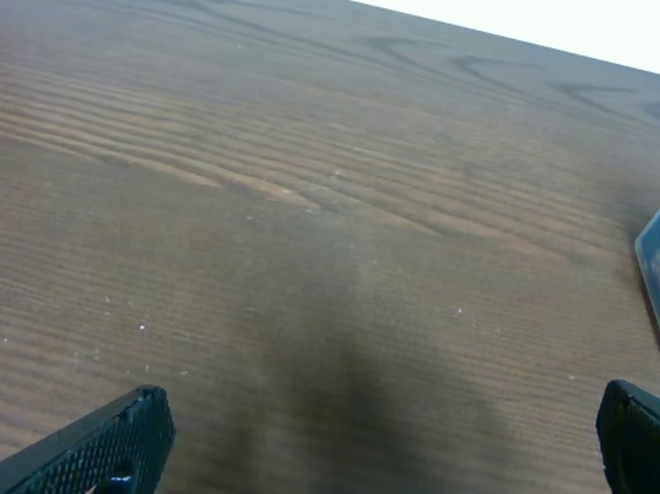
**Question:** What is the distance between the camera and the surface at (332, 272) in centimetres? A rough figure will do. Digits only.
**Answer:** 25

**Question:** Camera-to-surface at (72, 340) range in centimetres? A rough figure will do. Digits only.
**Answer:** 21

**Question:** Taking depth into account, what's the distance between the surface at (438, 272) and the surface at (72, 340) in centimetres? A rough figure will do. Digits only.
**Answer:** 18

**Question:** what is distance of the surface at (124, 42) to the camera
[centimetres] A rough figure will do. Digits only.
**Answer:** 39

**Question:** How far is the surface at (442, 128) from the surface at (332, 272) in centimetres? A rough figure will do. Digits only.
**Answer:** 18

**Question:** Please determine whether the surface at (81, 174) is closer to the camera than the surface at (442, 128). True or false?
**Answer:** True

